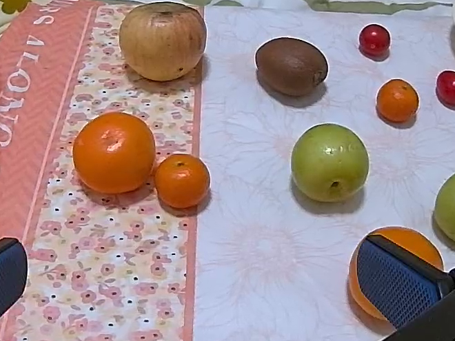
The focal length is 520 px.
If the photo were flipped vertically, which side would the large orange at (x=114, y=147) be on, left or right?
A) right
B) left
B)
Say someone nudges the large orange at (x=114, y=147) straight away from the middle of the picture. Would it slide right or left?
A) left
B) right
A)
